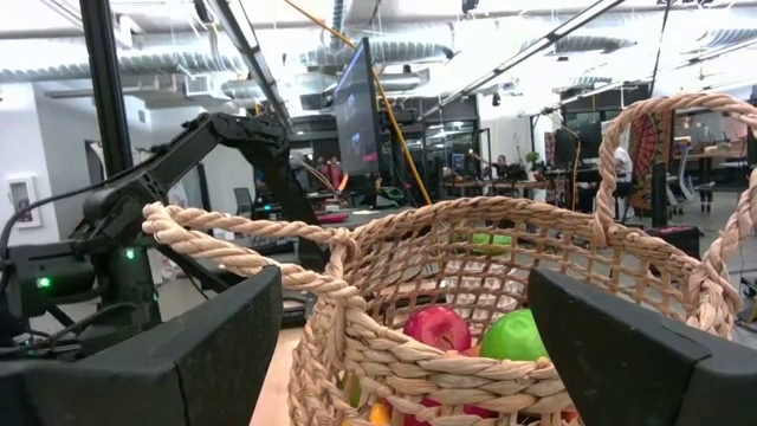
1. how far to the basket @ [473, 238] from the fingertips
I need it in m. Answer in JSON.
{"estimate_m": 0.341}
